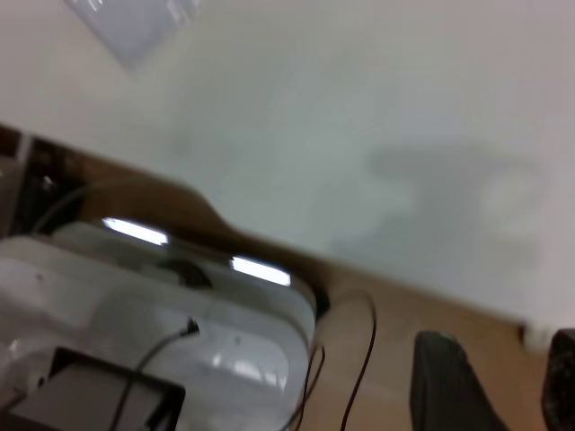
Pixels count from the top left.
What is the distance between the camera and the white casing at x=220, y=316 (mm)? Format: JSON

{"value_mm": 810}

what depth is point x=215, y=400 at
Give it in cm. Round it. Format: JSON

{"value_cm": 81}

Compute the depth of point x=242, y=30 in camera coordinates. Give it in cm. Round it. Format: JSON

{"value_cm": 45}

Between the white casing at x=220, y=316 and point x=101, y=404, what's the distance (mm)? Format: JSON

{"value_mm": 245}

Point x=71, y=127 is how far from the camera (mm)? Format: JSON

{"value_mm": 485}

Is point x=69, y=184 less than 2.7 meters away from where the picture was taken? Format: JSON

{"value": true}

